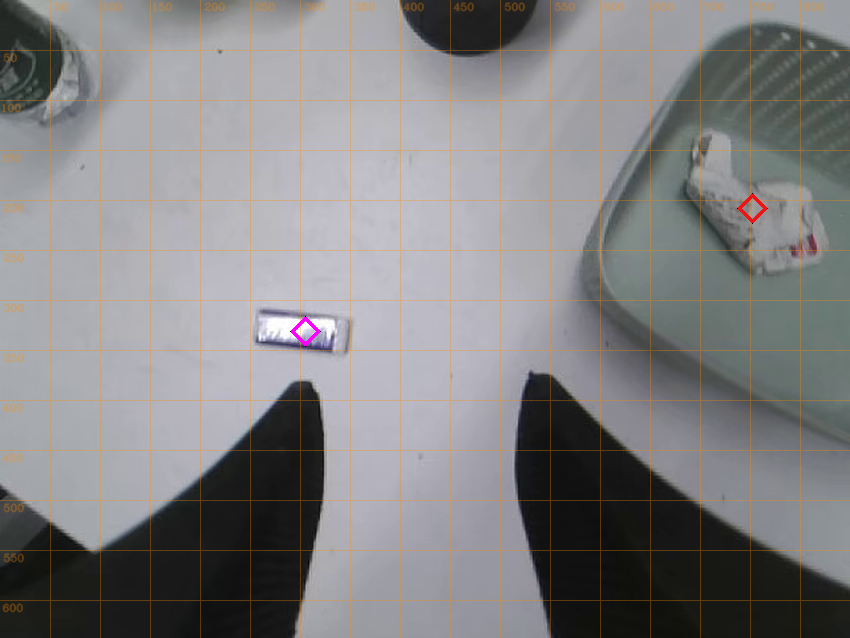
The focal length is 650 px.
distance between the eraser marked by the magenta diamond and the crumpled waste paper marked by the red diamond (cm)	24.4
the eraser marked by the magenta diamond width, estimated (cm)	1.9
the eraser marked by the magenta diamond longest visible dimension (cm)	5.3
